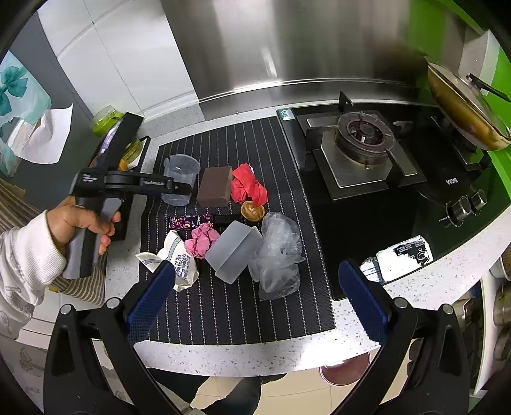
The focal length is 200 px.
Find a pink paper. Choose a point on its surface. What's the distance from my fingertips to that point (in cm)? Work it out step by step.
Where the fingertips would meet: at (256, 262), depth: about 12.9 cm
Pink paper: at (204, 235), depth: about 25.8 cm
Forward = object depth - fingertip depth = 25.8 - 12.9 = 12.9 cm
Right of the fingertips: about -6.9 cm
Down from the fingertips: about 0.1 cm
Straight-line distance = sqrt(forward^2 + right^2 + down^2) = sqrt(12.9^2 + (-6.9)^2 + 0.1^2) = 14.6 cm
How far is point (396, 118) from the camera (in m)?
0.370
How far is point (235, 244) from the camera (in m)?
0.239
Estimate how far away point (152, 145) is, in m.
0.457
